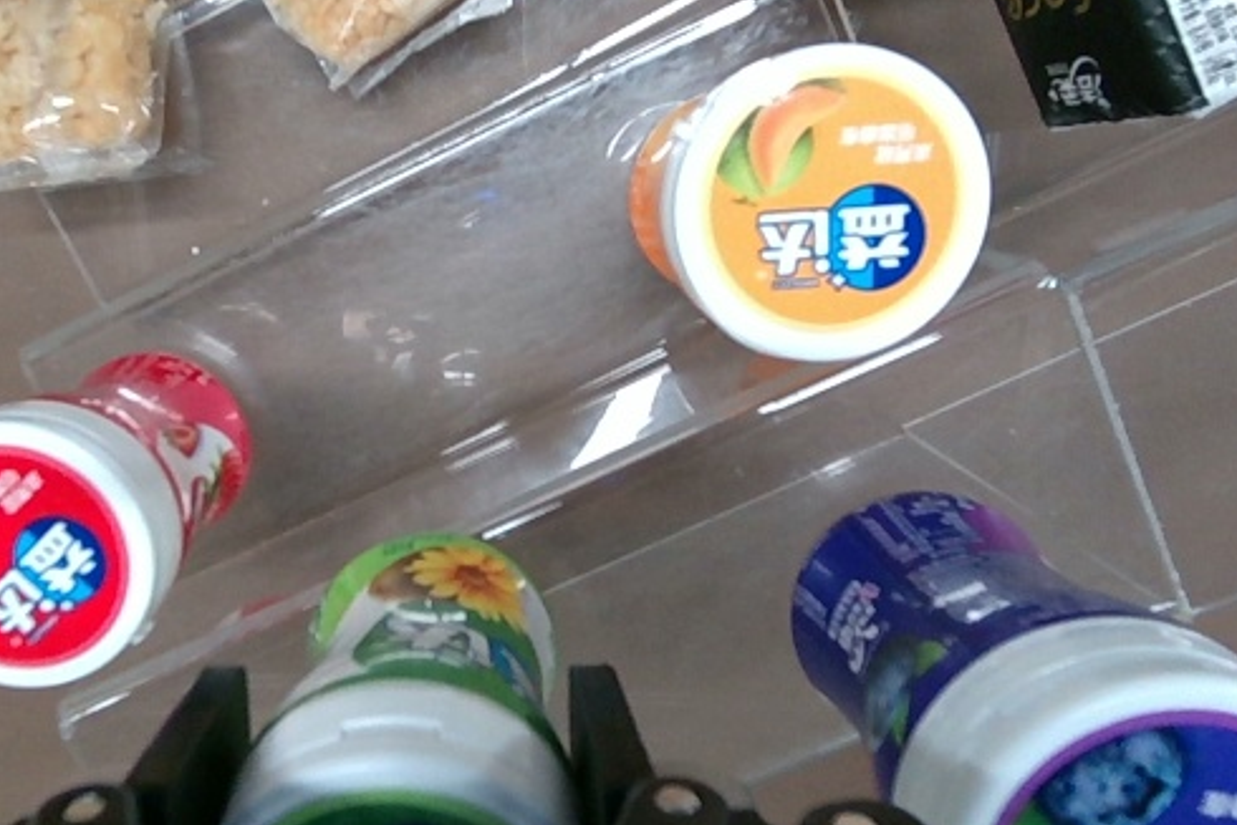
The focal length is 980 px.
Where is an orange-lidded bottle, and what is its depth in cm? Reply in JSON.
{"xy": [826, 198], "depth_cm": 16.4}
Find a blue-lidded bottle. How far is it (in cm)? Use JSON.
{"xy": [1071, 773], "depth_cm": 11.5}
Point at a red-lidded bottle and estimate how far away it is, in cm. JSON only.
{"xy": [36, 533], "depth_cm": 18.2}
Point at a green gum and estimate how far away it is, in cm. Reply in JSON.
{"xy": [412, 773], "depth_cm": 11.6}
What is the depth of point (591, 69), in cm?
32.1
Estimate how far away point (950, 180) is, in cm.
16.3
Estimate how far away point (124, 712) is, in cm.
24.3
